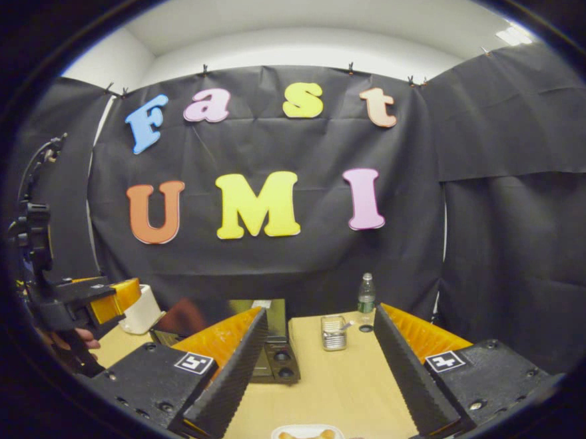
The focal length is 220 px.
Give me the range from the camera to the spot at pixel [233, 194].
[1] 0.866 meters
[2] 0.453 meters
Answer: [1]
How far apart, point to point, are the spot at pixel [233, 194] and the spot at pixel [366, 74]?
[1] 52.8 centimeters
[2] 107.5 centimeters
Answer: [2]
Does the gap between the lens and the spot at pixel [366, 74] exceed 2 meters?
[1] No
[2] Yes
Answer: [1]
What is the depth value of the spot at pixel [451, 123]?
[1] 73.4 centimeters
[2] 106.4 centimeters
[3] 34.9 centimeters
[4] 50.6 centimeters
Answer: [1]
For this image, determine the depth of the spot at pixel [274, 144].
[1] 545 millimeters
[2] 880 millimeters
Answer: [2]
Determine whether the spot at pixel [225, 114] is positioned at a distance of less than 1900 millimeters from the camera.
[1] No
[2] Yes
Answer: [2]
